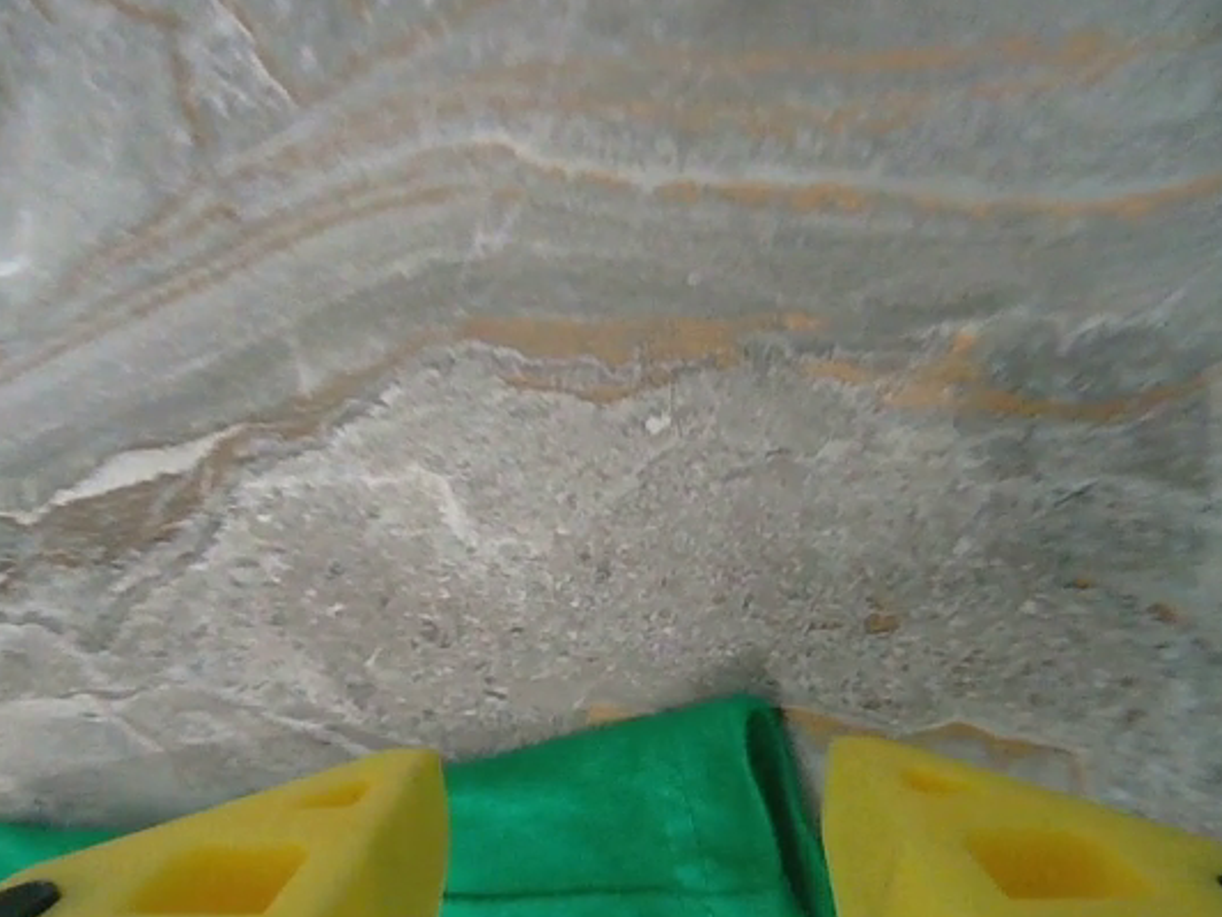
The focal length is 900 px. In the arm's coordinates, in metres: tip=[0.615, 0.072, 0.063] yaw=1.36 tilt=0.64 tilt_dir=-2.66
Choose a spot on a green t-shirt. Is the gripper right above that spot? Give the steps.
Green t-shirt: at (623, 862)
Spot straight below the gripper: (743, 707)
Offset right in the image ≈ -0.019 m
Offset up in the image ≈ -0.025 m
Image right, in the arm's axes = (cos(yaw), sin(yaw)) = (cos(1.36), sin(1.36)) = (0.209, 0.978)
Image up, in the arm's axes = (-sin(yaw), cos(yaw)) = (-0.978, 0.209)
Move = offset right × image right + offset up × image up = -0.019 × (0.209, 0.978) + (-0.025) × (-0.978, 0.209) = (0.020, -0.024) m
Goal = tip + move = (0.615, 0.072) + (0.020, -0.024) = (0.635, 0.048) m
Distance to move = √(0.020² + (-0.024)²) = 0.031 m
Lined up (within 0.02 m)? 0.031 ≥ 0.02, so no
